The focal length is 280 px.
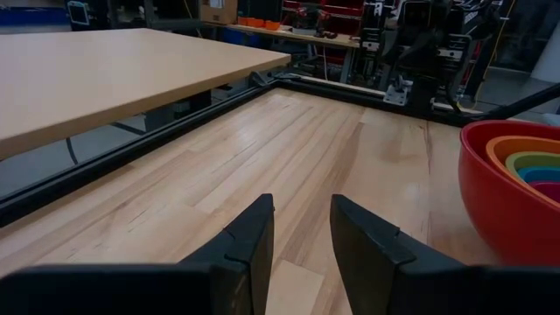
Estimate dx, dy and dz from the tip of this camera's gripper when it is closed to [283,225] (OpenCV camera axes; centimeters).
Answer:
(-0.8, 5.2, 20.2)

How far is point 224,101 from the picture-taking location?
23.27 inches

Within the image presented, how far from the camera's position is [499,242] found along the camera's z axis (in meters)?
0.244

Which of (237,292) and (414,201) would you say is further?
(414,201)

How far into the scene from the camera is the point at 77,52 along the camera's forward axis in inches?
28.87

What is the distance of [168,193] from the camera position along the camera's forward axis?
1.111ft

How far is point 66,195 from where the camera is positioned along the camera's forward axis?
1.039ft

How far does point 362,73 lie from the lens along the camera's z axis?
11.621ft

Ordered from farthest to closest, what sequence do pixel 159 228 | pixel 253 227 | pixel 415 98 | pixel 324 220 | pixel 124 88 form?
pixel 415 98 → pixel 124 88 → pixel 324 220 → pixel 159 228 → pixel 253 227

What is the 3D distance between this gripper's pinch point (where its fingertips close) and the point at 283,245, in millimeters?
188

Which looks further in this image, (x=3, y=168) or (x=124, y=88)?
(x=124, y=88)

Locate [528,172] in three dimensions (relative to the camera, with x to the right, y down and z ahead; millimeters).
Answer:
(275, 14, 314)

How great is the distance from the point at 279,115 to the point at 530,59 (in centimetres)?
543.3

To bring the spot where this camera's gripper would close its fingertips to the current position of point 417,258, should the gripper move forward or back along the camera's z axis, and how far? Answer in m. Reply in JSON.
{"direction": "back", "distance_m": 0.049}

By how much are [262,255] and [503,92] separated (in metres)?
4.895

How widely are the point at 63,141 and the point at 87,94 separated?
0.415 ft

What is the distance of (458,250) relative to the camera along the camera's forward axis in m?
0.303

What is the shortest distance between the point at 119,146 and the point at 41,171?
0.094 m

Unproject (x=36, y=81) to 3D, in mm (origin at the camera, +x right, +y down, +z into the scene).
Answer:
(-453, -145, 516)

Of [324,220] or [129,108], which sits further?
[129,108]

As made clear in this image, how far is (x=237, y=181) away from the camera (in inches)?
14.79

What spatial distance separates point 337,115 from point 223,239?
0.606m

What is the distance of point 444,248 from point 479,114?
516 millimetres

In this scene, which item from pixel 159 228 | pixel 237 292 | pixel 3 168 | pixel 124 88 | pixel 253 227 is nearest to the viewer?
pixel 237 292

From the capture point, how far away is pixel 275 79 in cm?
79.9

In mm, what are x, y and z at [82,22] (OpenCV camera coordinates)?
(-2297, -1590, 3226)

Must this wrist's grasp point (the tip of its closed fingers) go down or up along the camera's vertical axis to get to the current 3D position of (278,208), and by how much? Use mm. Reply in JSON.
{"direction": "down", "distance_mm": 38}
